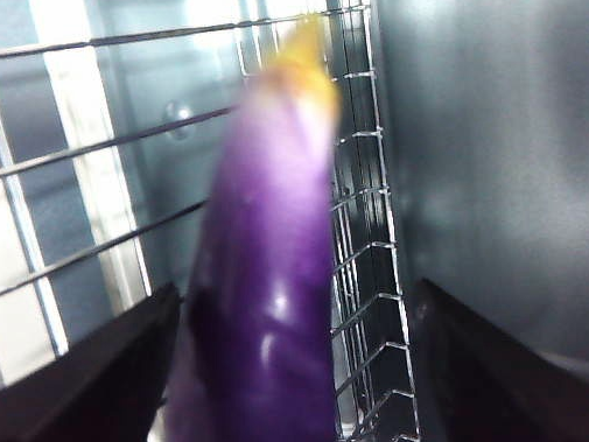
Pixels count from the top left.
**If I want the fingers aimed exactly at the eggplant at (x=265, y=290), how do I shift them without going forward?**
0.8 centimeters left, 0.8 centimeters up

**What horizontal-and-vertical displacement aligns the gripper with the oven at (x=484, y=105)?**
8.9 centimeters right, 1.1 centimeters up

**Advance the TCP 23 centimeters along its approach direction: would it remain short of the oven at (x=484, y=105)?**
No

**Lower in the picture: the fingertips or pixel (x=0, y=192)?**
The fingertips

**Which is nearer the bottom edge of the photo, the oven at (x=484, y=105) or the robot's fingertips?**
The robot's fingertips

